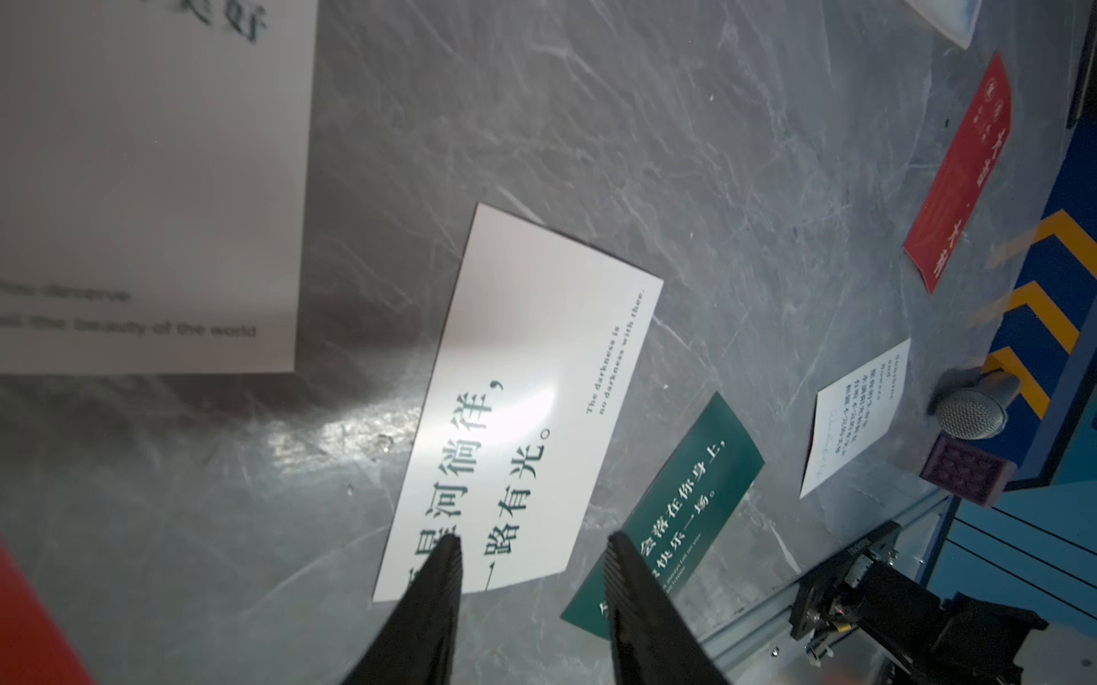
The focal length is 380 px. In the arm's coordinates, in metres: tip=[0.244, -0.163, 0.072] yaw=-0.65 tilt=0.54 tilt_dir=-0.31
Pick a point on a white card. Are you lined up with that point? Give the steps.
White card: at (550, 307)
Spot straight below the gripper: (460, 437)
Offset right in the image ≈ 0.038 m
Offset up in the image ≈ 0.043 m
Image right, in the arm's axes = (cos(yaw), sin(yaw)) = (cos(-0.65), sin(-0.65)) = (0.796, -0.605)
Image up, in the arm's axes = (-sin(yaw), cos(yaw)) = (0.605, 0.796)
Move = offset right × image right + offset up × image up = 0.038 × (0.796, -0.605) + 0.043 × (0.605, 0.796) = (0.056, 0.011) m
New position = tip + move = (0.244, -0.163) + (0.056, 0.011) = (0.300, -0.152) m
Length of the move = √(0.056² + 0.011²) = 0.057 m
Lined up (within 0.02 m)? 0.057 ≥ 0.02, so no
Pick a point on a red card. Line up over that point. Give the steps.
Red card: at (973, 155)
Spot straight below the gripper: (460, 437)
Offset right in the image ≈ 0.413 m
Offset up in the image ≈ 0.113 m
Image right, in the arm's axes = (cos(yaw), sin(yaw)) = (cos(-0.65), sin(-0.65)) = (0.796, -0.605)
Image up, in the arm's axes = (-sin(yaw), cos(yaw)) = (0.605, 0.796)
Move = offset right × image right + offset up × image up = 0.413 × (0.796, -0.605) + 0.113 × (0.605, 0.796) = (0.397, -0.160) m
New position = tip + move = (0.244, -0.163) + (0.397, -0.160) = (0.641, -0.323) m
Length of the move = √(0.397² + (-0.160)²) = 0.428 m
Lined up already (within 0.02 m)? 0.428 ≥ 0.02, so no
